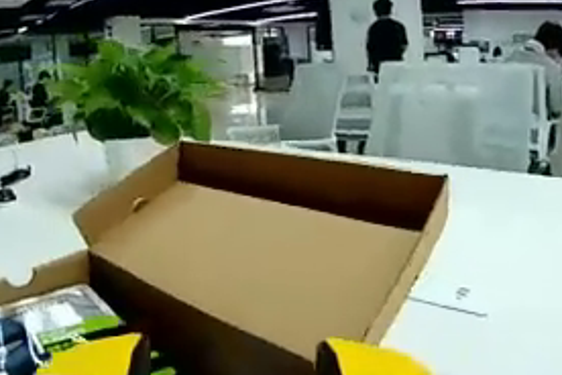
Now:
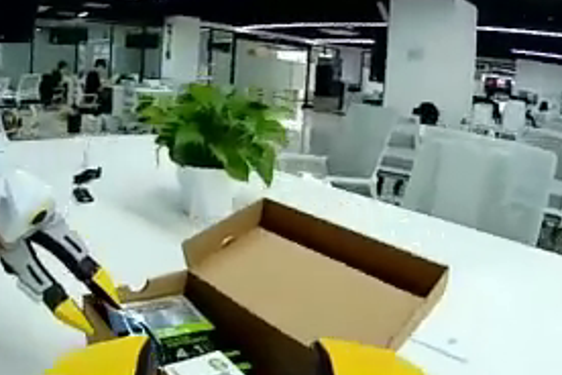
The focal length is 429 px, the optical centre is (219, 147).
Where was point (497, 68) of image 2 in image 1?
[445, 23]
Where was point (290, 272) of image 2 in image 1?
[223, 229]
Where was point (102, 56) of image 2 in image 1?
[46, 68]
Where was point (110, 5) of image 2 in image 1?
[47, 15]
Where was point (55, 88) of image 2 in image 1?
[4, 108]
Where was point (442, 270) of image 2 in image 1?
[440, 182]
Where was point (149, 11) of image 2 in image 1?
[87, 16]
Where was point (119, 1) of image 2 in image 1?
[55, 9]
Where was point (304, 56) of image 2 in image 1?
[249, 38]
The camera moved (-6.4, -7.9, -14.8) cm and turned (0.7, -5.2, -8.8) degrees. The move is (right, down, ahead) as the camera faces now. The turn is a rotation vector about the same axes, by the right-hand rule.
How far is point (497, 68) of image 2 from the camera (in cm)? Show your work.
Same point in image 1: (445, 23)
Lens distortion: too large to triangulate
Depth by eye: about 494.1 cm
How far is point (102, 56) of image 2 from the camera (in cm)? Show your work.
Same point in image 1: (46, 68)
Lens distortion: too large to triangulate
Depth by eye: about 573.4 cm
